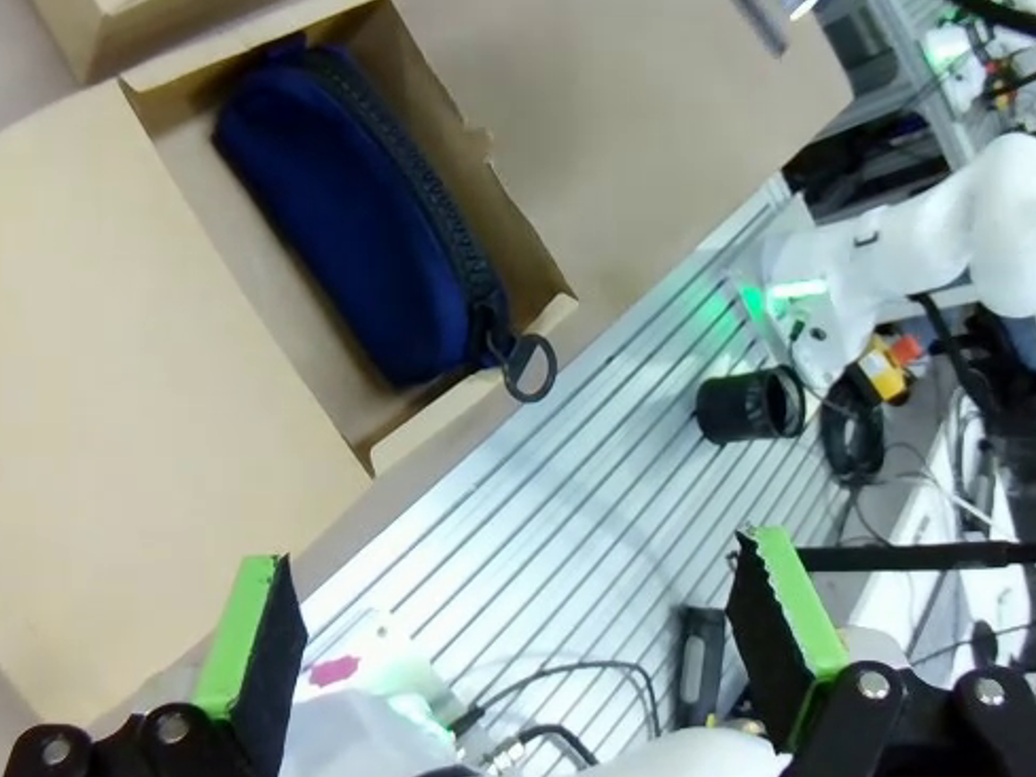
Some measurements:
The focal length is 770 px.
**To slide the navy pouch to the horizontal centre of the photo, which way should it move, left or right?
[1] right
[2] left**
[1]

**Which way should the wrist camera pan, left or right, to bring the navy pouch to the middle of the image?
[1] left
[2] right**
[1]

